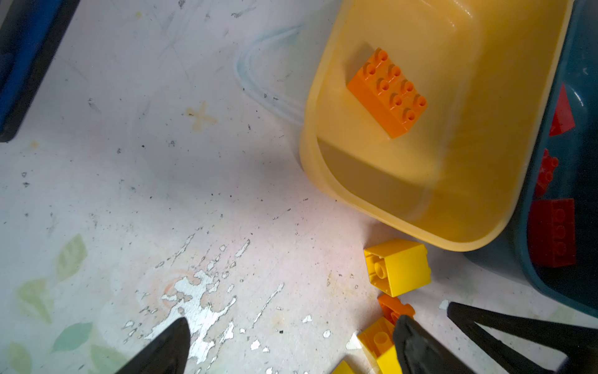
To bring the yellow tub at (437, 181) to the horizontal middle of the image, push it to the left.
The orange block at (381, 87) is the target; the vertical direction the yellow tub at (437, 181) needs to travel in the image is up.
